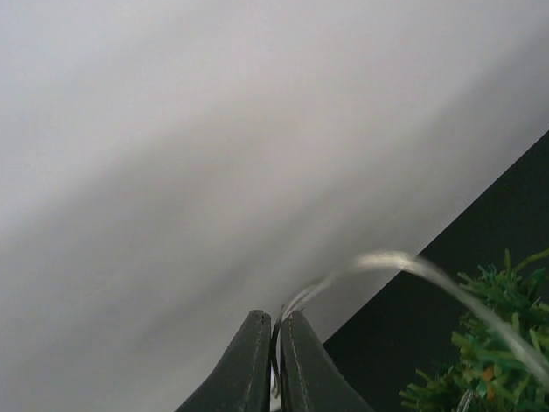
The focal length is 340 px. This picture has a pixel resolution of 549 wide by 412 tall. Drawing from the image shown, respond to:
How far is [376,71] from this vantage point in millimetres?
347

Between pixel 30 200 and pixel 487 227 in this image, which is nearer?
pixel 30 200

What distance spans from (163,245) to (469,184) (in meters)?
0.49

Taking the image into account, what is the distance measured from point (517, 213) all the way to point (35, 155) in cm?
63.0

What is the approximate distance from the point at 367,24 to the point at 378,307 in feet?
1.27

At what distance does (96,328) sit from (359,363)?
0.34 meters

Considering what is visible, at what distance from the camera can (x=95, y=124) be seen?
0.23m

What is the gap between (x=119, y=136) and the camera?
0.24m

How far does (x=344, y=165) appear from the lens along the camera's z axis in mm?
379

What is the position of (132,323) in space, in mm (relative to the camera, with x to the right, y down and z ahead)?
(-132, 108, 315)

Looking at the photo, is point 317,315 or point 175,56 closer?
point 175,56

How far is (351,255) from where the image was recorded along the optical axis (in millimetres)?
458

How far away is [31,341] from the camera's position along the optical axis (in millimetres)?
271

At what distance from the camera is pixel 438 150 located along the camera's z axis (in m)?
0.47

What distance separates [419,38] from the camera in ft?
1.18

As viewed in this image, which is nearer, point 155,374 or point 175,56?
point 175,56

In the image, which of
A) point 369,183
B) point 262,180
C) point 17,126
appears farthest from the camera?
point 369,183

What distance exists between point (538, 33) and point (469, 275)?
35.5 centimetres

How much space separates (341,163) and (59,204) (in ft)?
0.87

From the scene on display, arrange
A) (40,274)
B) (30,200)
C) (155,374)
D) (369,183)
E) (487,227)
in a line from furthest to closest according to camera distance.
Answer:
(487,227) → (369,183) → (155,374) → (40,274) → (30,200)

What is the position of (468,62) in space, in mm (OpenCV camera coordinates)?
(240, -177, 421)

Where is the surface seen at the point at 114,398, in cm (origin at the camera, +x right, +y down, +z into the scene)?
(-16.1, 19.4, 34.1)

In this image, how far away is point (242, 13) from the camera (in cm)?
25.4
